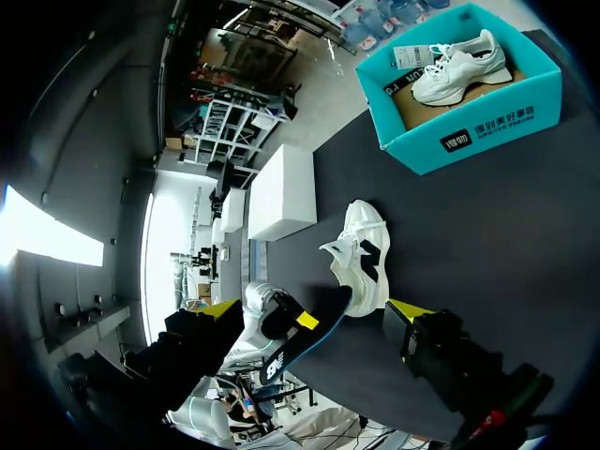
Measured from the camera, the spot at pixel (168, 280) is 340.7 centimetres away.
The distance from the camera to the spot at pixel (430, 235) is 36.6 centimetres.
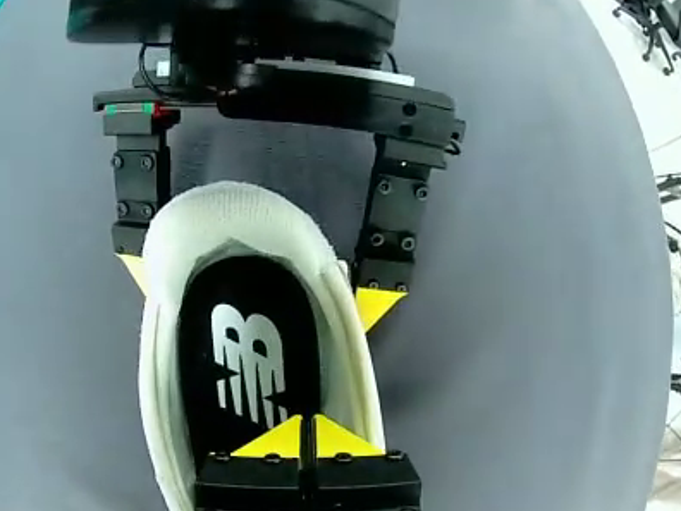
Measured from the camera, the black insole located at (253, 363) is 14.3 centimetres away.
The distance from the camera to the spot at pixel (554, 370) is 21.1 centimetres.
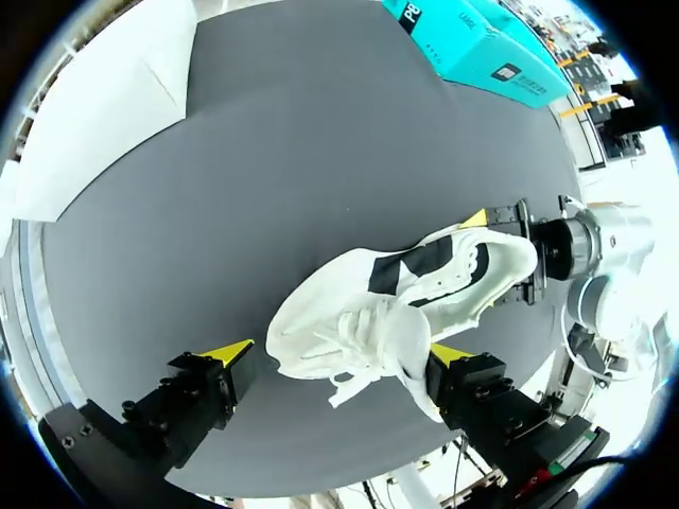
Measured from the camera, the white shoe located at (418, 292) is 16.8 centimetres away.
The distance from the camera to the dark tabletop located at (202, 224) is 21.7 centimetres.
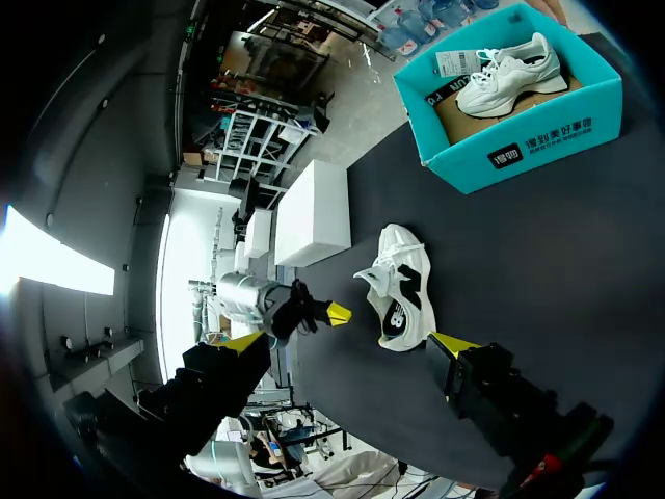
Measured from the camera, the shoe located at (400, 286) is 42.2 centimetres away.
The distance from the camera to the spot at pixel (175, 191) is 366.1 centimetres.
